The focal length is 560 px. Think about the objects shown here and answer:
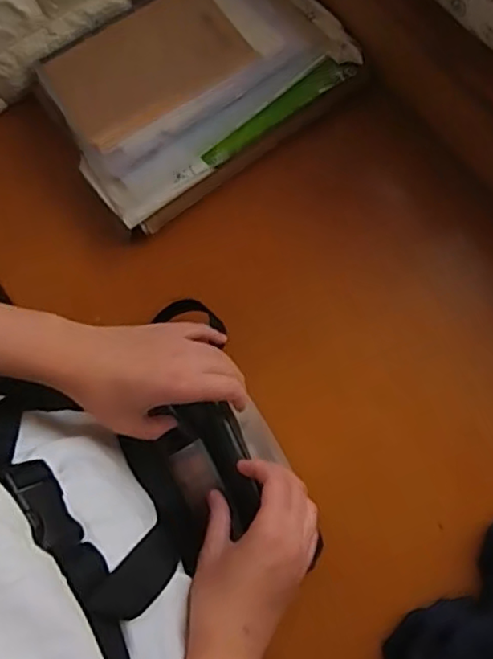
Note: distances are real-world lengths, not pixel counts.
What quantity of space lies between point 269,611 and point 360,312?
350 mm

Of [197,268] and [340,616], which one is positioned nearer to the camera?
[340,616]

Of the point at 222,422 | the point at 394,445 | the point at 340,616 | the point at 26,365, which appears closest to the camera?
the point at 26,365

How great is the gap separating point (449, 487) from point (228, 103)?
483 mm

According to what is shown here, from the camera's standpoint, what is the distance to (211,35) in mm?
631

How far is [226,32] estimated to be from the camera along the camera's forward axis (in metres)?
0.626

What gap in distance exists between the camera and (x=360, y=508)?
609 millimetres

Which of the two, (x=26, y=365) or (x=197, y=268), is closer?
(x=26, y=365)

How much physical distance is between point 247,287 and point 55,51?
0.358 metres

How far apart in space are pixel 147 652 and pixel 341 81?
1.840 ft

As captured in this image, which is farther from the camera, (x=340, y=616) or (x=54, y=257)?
(x=54, y=257)

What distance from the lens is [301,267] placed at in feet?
2.180

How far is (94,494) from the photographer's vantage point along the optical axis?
413mm

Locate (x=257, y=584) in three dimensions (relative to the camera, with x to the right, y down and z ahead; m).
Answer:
(0.010, 0.171, 0.401)

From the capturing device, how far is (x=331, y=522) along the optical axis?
0.608 metres

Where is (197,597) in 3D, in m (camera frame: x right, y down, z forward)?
(-0.031, 0.183, 0.415)

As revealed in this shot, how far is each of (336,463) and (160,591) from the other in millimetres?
287

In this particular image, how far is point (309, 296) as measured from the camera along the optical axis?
0.665 m

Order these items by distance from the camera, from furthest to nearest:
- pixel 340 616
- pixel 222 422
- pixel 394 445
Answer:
pixel 394 445
pixel 340 616
pixel 222 422

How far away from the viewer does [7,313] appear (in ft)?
1.361

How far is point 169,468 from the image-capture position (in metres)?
0.507

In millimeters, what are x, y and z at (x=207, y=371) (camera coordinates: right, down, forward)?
(-28, 31, 449)

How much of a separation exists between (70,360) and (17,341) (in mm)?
36
